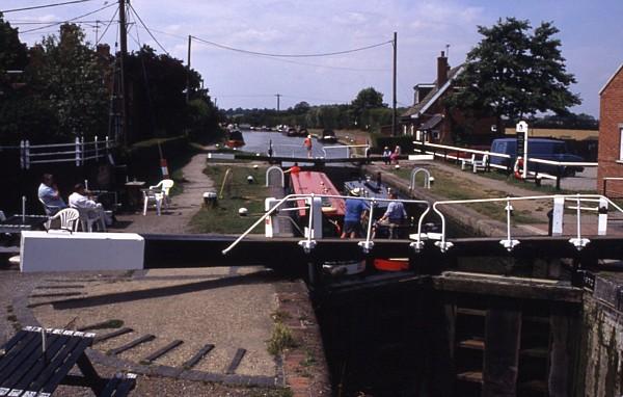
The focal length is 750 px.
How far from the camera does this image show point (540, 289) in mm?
12016

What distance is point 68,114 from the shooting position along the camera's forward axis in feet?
91.6

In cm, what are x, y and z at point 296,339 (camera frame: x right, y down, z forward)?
(-17, 154, 823)

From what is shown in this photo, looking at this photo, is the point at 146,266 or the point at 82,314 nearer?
the point at 82,314

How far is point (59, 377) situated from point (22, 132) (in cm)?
1520

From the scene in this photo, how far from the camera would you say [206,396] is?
6.73 m

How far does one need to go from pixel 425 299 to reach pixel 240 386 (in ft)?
21.1

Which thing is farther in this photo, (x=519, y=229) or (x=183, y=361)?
(x=519, y=229)

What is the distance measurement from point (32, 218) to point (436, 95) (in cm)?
4599

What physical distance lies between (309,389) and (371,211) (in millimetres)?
4728

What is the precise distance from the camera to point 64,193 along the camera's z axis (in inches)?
768

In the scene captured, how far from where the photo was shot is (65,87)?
28297 mm

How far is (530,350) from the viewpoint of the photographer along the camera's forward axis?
12.1m

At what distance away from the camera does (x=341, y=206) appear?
17.7 metres

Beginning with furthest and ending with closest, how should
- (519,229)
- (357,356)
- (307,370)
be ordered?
(519,229) → (357,356) → (307,370)

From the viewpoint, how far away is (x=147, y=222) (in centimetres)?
1686

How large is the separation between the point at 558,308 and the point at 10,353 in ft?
29.6

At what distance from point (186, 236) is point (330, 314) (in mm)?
2949

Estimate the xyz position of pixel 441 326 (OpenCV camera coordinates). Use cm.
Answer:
(224, 221, 1291)

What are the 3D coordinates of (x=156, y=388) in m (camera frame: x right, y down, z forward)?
(-1.42, 1.73, 6.86)

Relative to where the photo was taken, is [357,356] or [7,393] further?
[357,356]

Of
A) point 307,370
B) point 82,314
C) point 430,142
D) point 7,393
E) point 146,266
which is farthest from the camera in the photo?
point 430,142

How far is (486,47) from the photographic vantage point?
46.8 meters
